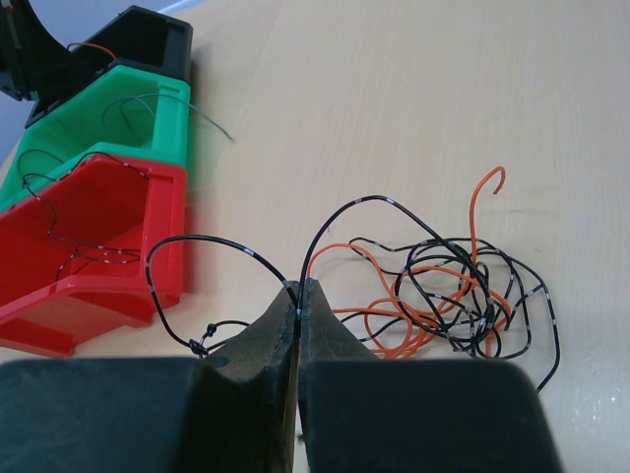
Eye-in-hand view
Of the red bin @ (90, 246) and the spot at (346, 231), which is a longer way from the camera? red bin @ (90, 246)
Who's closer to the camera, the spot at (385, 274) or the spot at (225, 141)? spot at (385, 274)
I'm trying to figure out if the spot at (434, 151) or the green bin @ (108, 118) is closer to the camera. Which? spot at (434, 151)
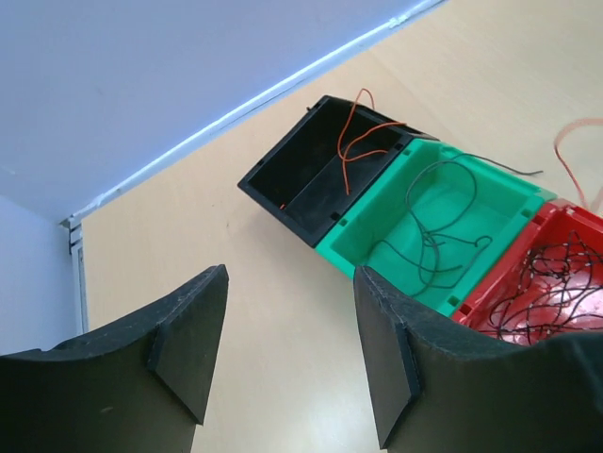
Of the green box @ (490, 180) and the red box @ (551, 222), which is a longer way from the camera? green box
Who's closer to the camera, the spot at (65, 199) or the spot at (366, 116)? spot at (366, 116)
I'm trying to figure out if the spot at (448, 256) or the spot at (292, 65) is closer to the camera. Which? spot at (448, 256)
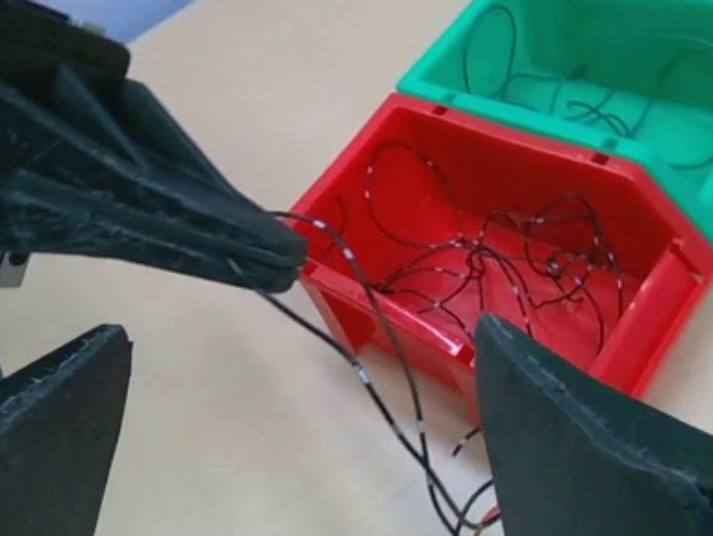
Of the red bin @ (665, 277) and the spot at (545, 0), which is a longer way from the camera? spot at (545, 0)
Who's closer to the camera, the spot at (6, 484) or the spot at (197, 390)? spot at (6, 484)
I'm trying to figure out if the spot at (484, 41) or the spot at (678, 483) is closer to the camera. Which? spot at (678, 483)
